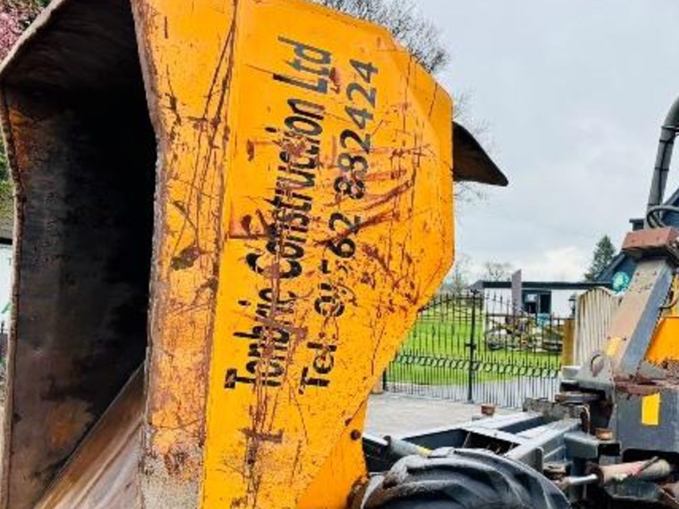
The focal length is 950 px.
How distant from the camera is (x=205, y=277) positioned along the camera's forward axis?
8.93 ft

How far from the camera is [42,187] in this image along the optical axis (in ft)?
13.7

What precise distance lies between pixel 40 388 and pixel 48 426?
17cm

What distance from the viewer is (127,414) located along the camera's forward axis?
4158 millimetres

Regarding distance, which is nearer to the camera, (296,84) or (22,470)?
(296,84)

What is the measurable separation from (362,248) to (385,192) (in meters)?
0.21

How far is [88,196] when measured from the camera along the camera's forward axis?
14.2 feet

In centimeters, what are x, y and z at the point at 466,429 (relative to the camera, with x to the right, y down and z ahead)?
(65, 90, 480)

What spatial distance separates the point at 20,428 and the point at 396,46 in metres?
2.31

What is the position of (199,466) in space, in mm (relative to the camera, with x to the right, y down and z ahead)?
(-386, 589, 2646)

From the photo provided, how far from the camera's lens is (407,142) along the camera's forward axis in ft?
10.5

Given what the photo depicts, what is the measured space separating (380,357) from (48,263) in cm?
181

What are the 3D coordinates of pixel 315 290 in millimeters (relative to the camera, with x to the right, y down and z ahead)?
(-72, 113, 2986)

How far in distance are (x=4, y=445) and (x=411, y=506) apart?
6.54 feet

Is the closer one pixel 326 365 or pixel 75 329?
pixel 326 365

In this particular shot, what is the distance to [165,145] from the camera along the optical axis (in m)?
2.68

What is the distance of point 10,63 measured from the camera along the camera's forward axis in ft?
12.4

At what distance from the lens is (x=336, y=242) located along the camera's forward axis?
119 inches

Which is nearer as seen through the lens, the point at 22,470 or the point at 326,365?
the point at 326,365

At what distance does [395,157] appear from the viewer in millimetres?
3165

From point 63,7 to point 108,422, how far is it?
1805mm
